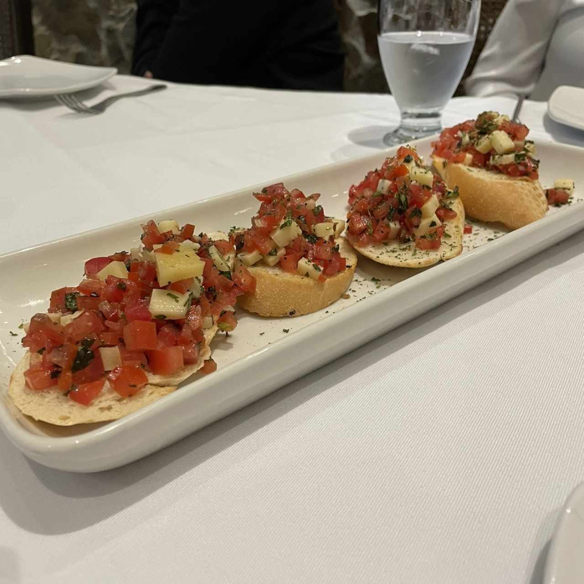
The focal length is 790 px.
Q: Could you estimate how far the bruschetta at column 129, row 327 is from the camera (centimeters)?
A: Maybe 32.4 cm.
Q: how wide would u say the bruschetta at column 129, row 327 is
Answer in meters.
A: My estimate is 0.065 m.
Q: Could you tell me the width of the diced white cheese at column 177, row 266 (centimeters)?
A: 1.2 cm wide.
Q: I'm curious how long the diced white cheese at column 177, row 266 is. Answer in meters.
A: My estimate is 0.021 m.
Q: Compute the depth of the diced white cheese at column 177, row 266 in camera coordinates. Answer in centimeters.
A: It's about 33.7 cm away.
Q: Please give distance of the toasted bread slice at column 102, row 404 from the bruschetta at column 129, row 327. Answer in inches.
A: About 1.3 in apart.
